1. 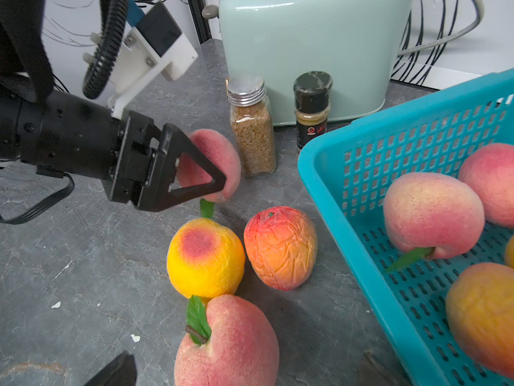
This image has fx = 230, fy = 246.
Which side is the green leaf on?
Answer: right
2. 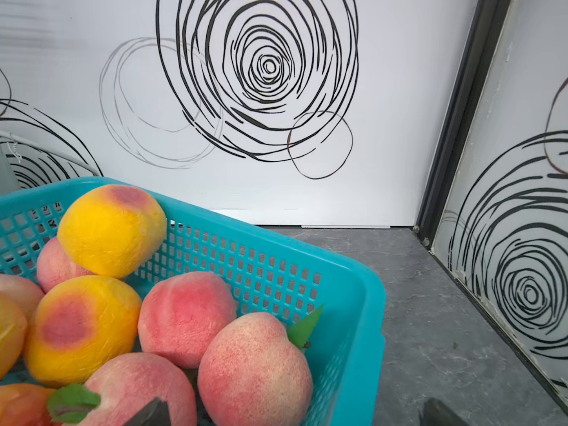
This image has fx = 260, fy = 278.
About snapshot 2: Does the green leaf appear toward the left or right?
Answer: left
